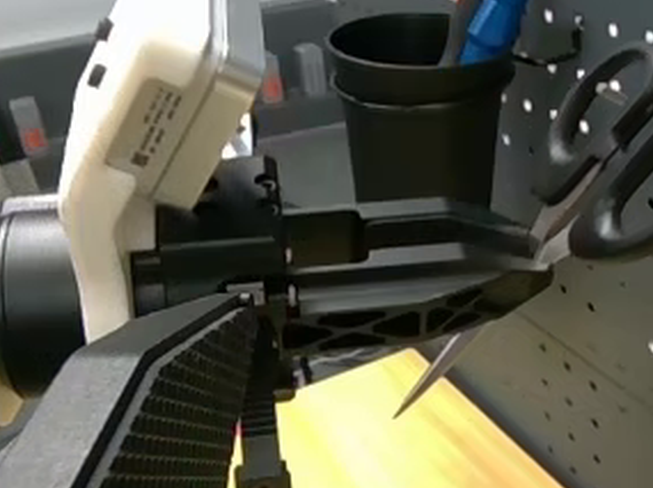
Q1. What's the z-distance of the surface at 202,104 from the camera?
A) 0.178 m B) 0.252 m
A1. A)

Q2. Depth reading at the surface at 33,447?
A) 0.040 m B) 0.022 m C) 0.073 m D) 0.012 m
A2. C)

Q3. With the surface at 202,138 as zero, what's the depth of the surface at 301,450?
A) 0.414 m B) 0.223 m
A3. A)

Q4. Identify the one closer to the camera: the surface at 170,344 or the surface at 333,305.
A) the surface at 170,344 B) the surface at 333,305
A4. A)

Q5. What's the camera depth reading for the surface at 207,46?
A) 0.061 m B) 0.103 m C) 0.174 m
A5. C)

